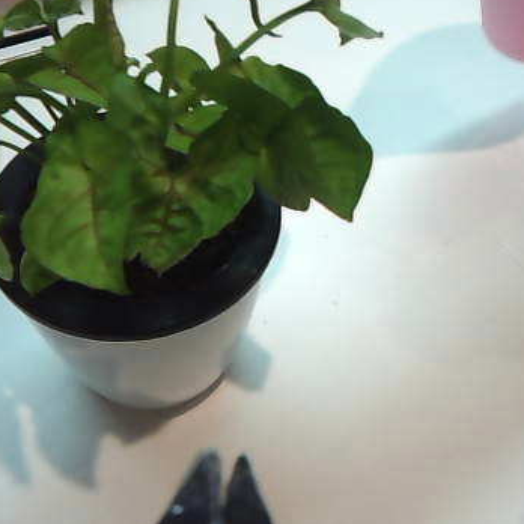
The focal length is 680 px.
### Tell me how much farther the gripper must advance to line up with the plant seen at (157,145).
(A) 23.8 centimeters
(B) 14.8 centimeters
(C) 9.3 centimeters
B

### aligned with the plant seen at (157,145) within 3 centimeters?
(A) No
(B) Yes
A

